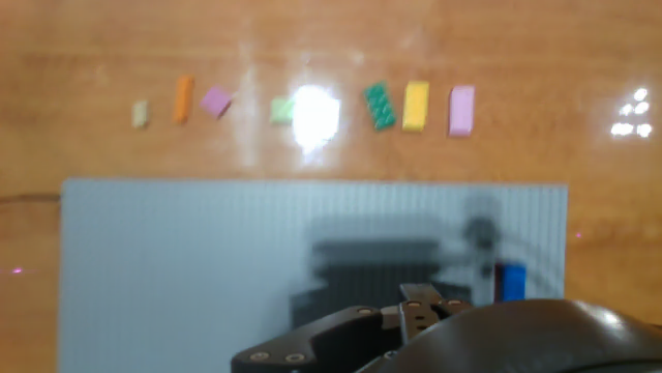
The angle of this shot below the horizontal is 88°.
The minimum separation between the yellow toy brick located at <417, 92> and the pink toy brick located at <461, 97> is 0.015 m.
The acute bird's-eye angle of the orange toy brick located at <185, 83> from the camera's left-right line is 85°.
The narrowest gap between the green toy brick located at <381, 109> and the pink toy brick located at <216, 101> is 0.100 m.
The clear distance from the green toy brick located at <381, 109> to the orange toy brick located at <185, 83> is 0.128 m.
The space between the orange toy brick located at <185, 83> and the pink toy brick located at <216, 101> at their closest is 0.011 m.
